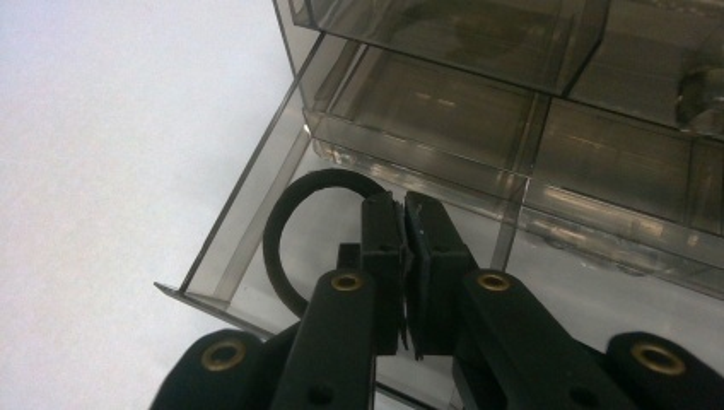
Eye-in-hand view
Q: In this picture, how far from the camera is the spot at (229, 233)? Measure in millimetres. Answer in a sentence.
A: The spot at (229, 233) lies at roughly 102 mm from the camera.
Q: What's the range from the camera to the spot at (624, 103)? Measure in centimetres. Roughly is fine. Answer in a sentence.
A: The camera sees the spot at (624, 103) at a depth of 9 cm.
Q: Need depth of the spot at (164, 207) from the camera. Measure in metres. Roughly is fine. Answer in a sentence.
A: From where the picture was taken, the spot at (164, 207) is about 0.17 m away.
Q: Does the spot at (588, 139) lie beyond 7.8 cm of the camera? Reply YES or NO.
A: YES
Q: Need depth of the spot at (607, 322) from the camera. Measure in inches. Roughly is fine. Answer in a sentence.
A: The estimated depth of the spot at (607, 322) from the camera is 5 in.
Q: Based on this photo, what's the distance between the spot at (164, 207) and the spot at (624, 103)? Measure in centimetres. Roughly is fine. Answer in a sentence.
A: The spot at (164, 207) and the spot at (624, 103) sit about 17 cm from each other.
